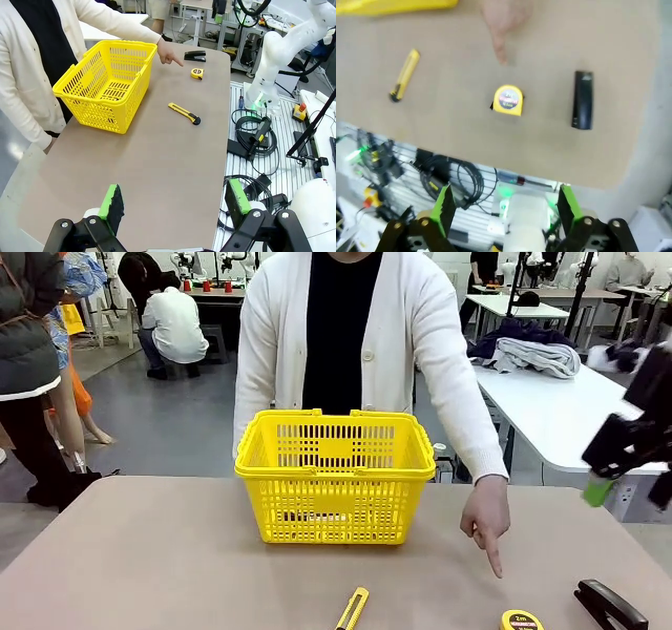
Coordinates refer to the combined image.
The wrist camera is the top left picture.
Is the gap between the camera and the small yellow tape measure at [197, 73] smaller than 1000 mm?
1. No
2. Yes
2
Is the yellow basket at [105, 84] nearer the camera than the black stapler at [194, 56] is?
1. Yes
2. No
1
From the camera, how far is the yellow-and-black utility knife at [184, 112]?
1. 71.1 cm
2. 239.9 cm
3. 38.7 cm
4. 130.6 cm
1
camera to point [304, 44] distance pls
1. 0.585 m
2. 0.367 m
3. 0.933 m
1
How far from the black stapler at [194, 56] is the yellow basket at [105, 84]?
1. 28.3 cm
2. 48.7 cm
2
